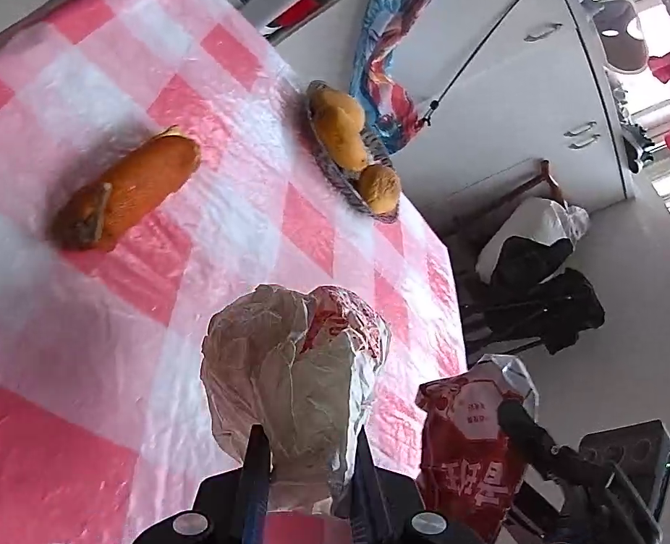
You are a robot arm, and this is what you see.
Between the point at 410,518 and the crumpled white wrapper @ 297,370, the one lying at greater depth is the crumpled white wrapper @ 297,370.
As far as I can tell, the orange corn cob @ 127,193 is 161 millimeters from the camera.
The range from the camera to the point at 535,126 is 1306 millimeters.
